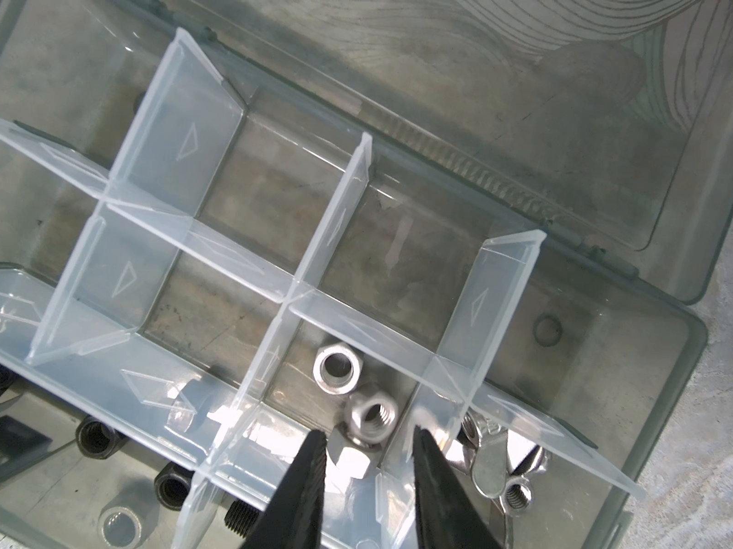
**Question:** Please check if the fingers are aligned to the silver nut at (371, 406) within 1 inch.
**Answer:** No.

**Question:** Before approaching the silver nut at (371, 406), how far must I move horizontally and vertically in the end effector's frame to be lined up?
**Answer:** Right: 0.2 inches; down: 1.7 inches.

